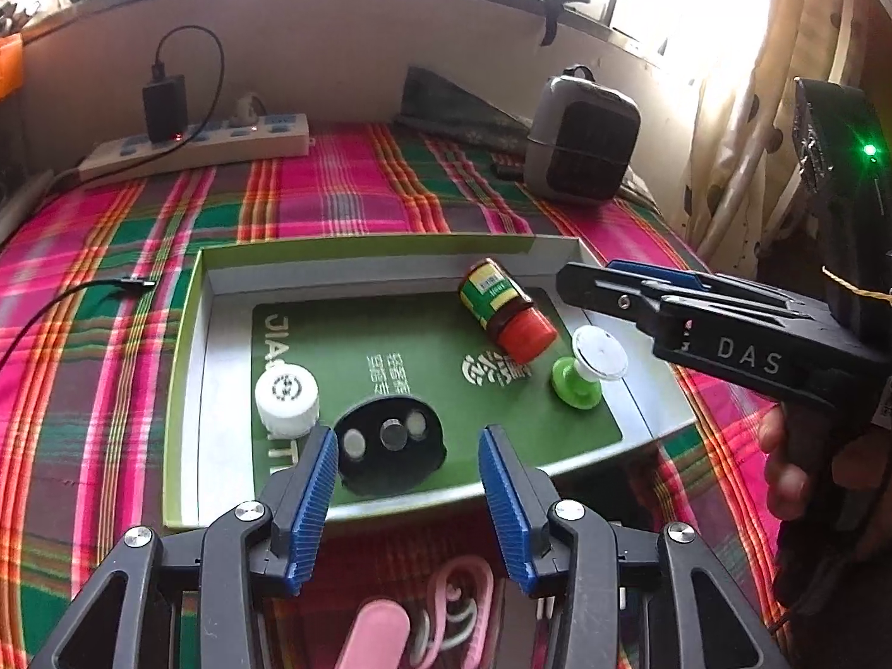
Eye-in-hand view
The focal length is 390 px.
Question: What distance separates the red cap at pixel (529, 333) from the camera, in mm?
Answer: In this image, the depth of the red cap at pixel (529, 333) is roughly 194 mm.

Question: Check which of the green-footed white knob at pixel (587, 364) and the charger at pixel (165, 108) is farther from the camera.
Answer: Seen from the camera, of the green-footed white knob at pixel (587, 364) and the charger at pixel (165, 108) the further one is the charger.

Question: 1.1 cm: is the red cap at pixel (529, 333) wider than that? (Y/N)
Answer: Y

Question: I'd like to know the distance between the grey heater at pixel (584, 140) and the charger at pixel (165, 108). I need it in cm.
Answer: A string stretched from the grey heater at pixel (584, 140) to the charger at pixel (165, 108) would measure 41.0 cm.

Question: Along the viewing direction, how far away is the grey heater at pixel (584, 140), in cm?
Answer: The grey heater at pixel (584, 140) lies at roughly 30.9 cm from the camera.

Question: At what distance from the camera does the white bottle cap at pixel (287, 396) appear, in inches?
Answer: Seen from the camera, the white bottle cap at pixel (287, 396) lies at a depth of 6.0 in.

